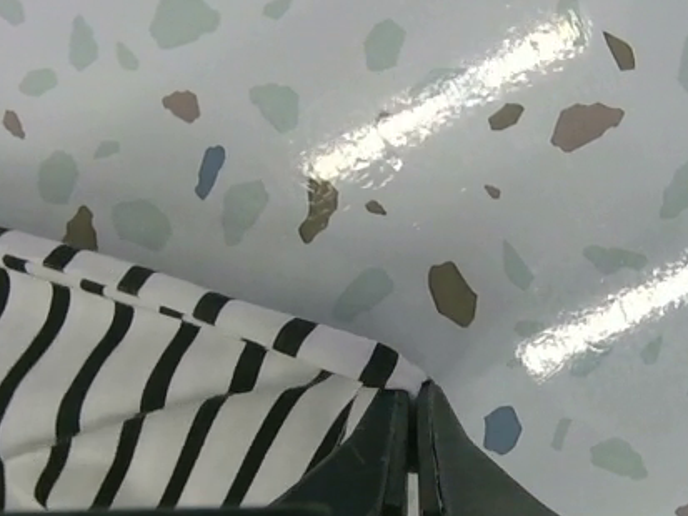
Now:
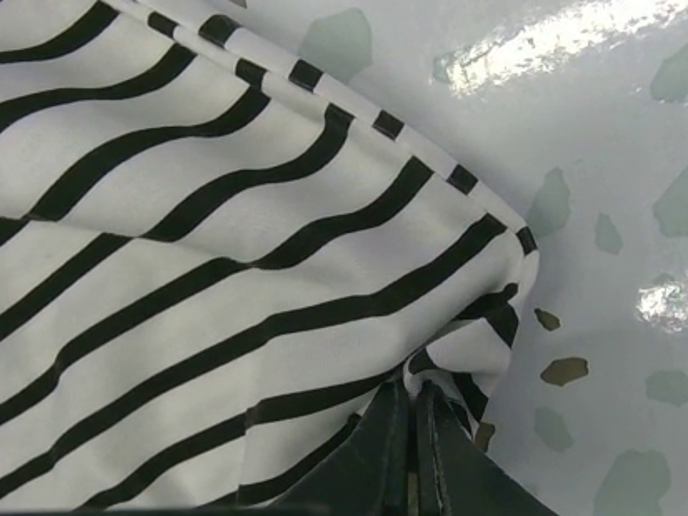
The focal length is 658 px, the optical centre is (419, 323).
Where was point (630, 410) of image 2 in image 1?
hidden
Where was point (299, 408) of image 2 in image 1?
out of view
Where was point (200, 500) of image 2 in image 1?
out of view
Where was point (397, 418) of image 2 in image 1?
on the gripper
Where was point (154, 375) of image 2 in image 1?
out of view
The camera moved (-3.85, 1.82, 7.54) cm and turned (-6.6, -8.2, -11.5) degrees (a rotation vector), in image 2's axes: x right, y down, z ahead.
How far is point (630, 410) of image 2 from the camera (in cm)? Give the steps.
Same point in image 1: hidden, so can't triangulate
Estimated depth ≈ 14.3 cm
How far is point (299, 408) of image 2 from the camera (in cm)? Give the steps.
Same point in image 1: out of view, so can't triangulate
Estimated depth ≈ 15.6 cm
